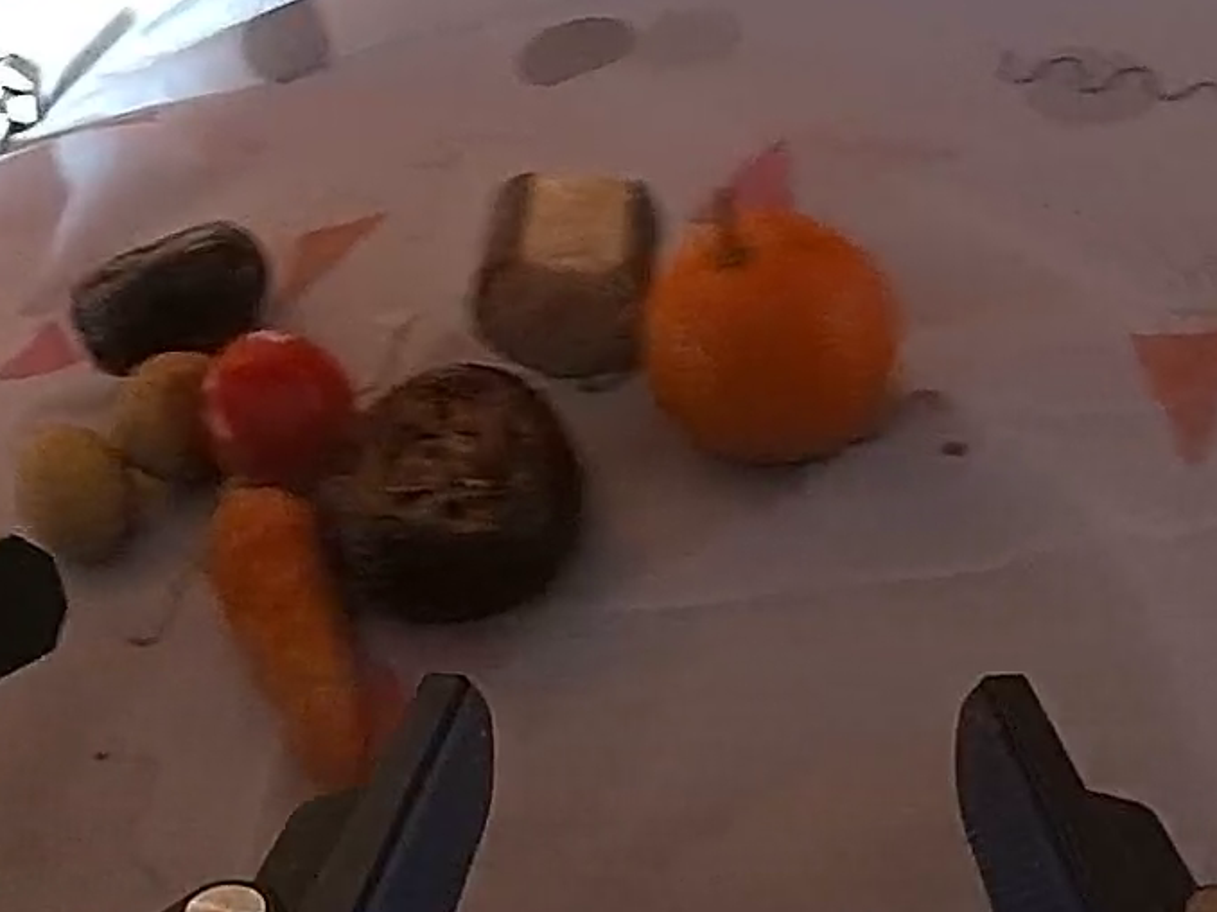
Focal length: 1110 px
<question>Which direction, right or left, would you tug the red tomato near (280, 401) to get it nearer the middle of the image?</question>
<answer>right</answer>
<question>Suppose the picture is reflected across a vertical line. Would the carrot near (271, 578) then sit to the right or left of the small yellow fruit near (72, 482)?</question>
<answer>left</answer>
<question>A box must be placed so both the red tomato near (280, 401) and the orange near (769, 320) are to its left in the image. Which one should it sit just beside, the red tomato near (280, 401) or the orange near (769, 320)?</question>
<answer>the orange</answer>
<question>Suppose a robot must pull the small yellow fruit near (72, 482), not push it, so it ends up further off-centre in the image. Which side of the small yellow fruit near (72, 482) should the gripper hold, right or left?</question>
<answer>left</answer>
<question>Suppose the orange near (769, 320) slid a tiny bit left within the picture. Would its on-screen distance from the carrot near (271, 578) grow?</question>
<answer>no</answer>
